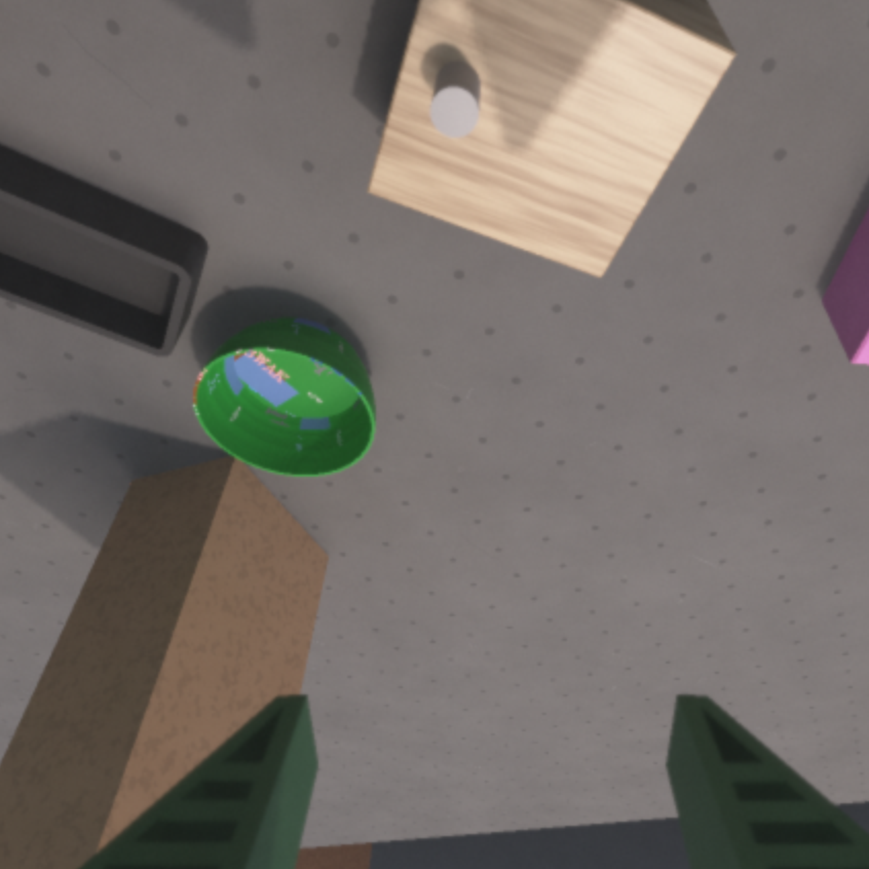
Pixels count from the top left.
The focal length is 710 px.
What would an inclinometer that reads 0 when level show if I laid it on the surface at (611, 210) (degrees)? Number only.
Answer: 0
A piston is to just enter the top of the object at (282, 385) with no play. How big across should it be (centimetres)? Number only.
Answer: 5.9
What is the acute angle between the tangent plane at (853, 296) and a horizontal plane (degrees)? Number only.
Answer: 90
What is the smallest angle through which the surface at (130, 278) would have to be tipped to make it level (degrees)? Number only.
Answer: 0
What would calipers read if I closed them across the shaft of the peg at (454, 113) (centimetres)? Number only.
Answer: 1.0
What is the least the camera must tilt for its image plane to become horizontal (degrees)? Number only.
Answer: 46
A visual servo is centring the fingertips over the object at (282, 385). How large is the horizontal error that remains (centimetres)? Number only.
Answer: 10.4
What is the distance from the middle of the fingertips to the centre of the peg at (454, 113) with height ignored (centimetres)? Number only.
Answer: 3.8
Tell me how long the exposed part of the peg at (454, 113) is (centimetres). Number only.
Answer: 1.3
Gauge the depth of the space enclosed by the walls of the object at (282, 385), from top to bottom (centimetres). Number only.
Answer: 2.4
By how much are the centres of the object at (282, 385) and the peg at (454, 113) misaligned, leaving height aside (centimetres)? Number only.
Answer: 12.7
